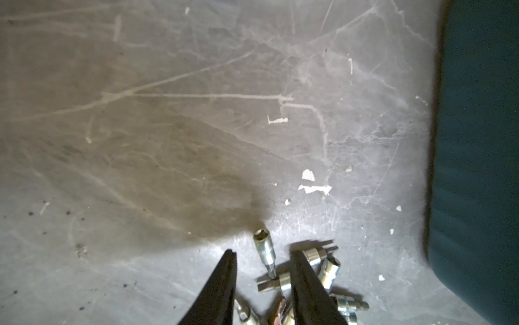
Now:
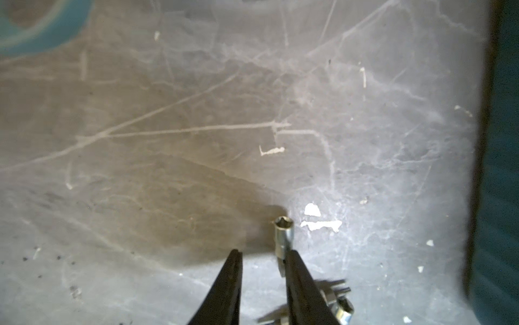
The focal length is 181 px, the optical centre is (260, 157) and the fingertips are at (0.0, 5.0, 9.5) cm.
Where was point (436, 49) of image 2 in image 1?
[402, 50]
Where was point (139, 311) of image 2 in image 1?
[145, 271]
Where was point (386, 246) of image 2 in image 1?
[366, 210]
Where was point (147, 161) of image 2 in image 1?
[168, 121]
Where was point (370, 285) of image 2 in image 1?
[353, 245]
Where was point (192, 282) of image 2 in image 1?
[199, 241]
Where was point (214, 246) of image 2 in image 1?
[222, 205]
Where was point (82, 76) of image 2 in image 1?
[114, 37]
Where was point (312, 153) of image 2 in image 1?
[310, 125]
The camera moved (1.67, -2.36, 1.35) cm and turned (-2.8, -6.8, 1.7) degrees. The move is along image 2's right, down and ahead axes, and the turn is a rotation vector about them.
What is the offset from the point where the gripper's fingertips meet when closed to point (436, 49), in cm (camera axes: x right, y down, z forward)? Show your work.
Match in image 1: (402, 50)
Lens distortion: small, but non-square pixels can throw off triangulation
Estimated depth ≈ 9.0 cm
Right of the camera ≈ 8.8 cm
Down from the camera ≈ -5.1 cm
From the fingertips = (right, down, depth) - fingertips = (8.8, -5.1, 9.0) - (0.0, 5.0, 9.5) = (8.8, -10.1, -0.5) cm
Between the fingers? no
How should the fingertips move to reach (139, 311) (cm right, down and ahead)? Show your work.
Match in image 1: (145, 271)
Lens distortion: small
With the camera's turn undone = (145, 271) rotated by (2.8, 6.8, -1.7) degrees = (179, 255)
Parallax in y = 255 - 311 = -56 px
Pixels from centre = 255 - 157 = 98 px
Depth = (focal length × move down - pixels from centre × move ahead) / parallax = (181 × (-2.36) - 98 × 1.35) / (-56) = (-427.16 - 132.3) / (-56) = -559.46 / (-56) = 10.0 cm
Right of the camera ≈ -6.7 cm
Down from the camera ≈ 7.9 cm
From the fingertips = (right, down, depth) - fingertips = (-6.7, 7.9, 10.0) - (0.0, 5.0, 9.5) = (-6.7, 2.9, 0.5) cm
Between the fingers? no
